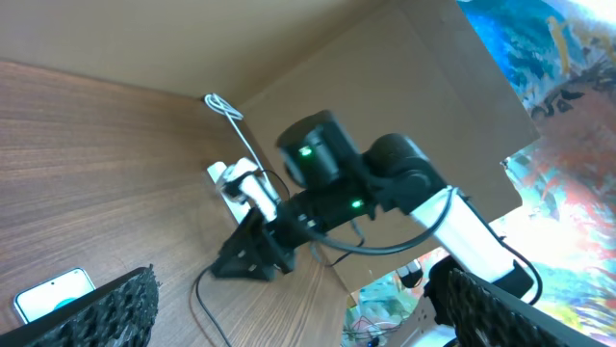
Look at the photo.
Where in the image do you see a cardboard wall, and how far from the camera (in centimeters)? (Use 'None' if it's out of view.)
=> (x=385, y=77), 100.2 centimeters
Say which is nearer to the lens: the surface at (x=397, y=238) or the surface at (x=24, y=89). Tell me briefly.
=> the surface at (x=24, y=89)
